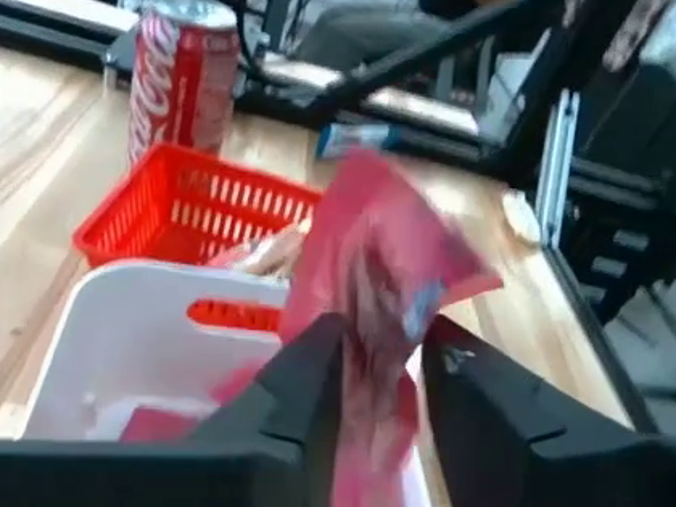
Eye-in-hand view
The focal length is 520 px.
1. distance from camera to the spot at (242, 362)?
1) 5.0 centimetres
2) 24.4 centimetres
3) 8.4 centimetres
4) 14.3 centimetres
2
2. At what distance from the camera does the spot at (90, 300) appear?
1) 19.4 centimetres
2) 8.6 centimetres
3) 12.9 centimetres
1
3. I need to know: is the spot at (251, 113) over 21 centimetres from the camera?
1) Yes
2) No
1
